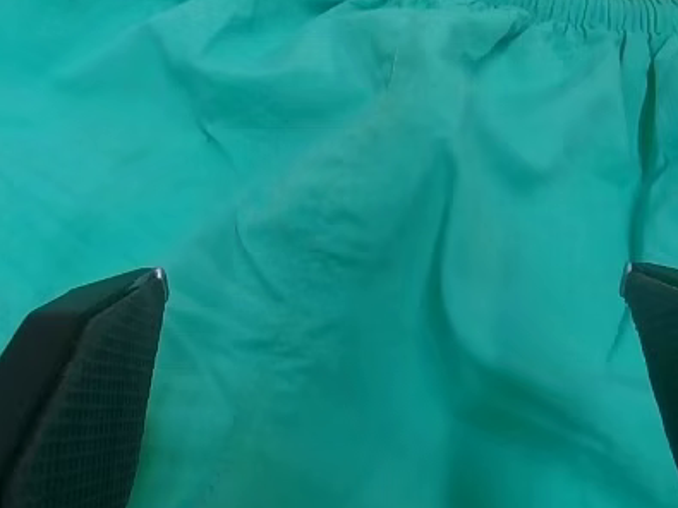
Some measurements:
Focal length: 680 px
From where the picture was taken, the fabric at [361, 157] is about 178 mm away.
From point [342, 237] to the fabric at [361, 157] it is 24 mm.
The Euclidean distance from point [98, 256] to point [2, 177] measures 41 mm.
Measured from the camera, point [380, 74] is 206 mm away.
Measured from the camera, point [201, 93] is 206 mm away.
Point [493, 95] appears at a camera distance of 200 mm.
